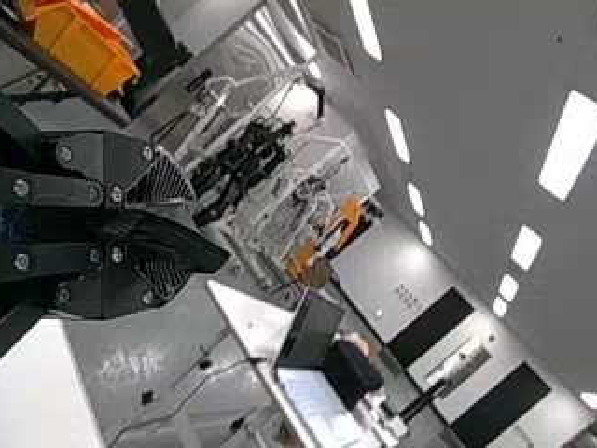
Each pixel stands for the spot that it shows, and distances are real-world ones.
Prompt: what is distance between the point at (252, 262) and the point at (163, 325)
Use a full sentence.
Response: The distance of the point at (252, 262) from the point at (163, 325) is about 94.6in.

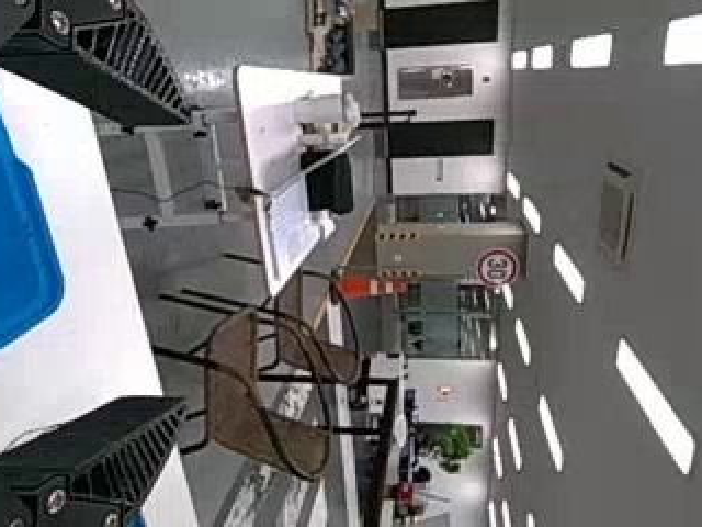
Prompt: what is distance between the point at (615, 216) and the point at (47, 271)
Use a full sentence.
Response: The distance of the point at (615, 216) from the point at (47, 271) is about 176.2in.

